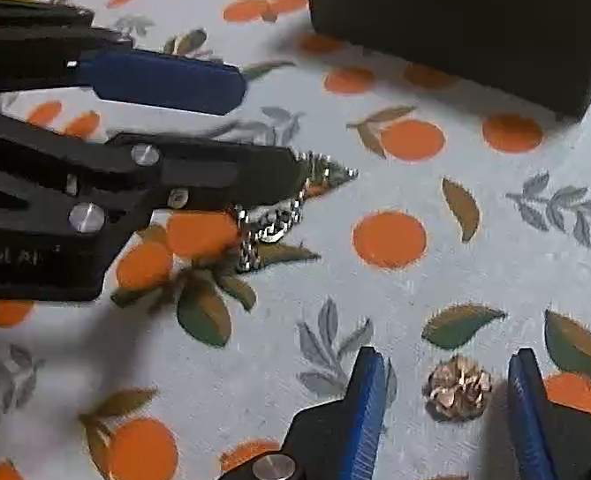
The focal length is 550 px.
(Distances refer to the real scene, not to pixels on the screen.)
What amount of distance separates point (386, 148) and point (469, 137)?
0.029 m

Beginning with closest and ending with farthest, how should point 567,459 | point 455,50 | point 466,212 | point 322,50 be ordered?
point 567,459
point 466,212
point 455,50
point 322,50

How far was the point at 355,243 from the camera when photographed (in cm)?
15.8

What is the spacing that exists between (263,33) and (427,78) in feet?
0.287

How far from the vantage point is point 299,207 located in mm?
170

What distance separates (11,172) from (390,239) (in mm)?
104

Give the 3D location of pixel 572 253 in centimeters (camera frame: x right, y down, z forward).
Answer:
(7.7, 0.4, 13.9)

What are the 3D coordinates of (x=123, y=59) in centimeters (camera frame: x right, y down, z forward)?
(-5.7, -5.5, 16.1)

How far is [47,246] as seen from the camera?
9.3 centimetres

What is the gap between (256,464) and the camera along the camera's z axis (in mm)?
83

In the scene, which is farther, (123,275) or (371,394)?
(123,275)

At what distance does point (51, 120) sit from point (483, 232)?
0.659 ft

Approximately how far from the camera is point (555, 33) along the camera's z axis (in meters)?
0.153

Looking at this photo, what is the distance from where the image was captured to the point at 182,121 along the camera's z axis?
0.212 metres

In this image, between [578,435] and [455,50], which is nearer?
[578,435]

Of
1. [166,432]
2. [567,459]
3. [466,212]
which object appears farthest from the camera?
[466,212]

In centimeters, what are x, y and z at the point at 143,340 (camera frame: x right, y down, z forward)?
(-4.5, 2.8, 15.2)

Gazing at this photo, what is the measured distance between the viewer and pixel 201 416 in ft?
0.440

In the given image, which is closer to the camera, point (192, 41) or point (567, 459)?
point (567, 459)

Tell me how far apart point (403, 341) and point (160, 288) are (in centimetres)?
7.4

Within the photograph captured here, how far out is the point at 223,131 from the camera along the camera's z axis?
7.93 inches

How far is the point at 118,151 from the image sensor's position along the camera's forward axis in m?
0.117

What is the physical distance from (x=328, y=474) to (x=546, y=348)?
72 millimetres
